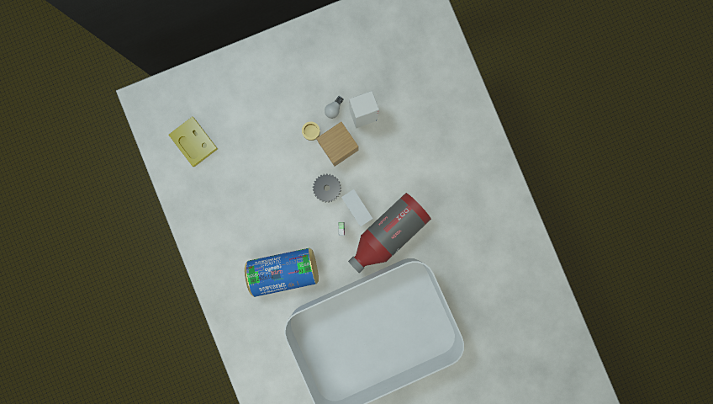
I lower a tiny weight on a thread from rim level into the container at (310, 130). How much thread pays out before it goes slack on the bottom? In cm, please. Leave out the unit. 1.1
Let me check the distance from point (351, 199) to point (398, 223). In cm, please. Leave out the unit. 9.7
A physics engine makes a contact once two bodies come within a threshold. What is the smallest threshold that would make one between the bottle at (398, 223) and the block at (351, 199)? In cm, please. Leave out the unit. 0.7
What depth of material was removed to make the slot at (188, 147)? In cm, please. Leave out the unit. 0.7
